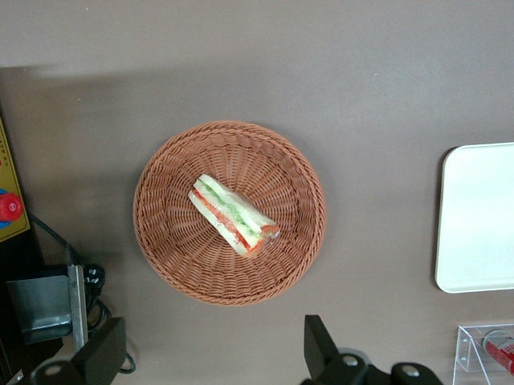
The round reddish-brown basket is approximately 292 mm in width.
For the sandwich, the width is 62 mm.
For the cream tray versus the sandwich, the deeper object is the cream tray.
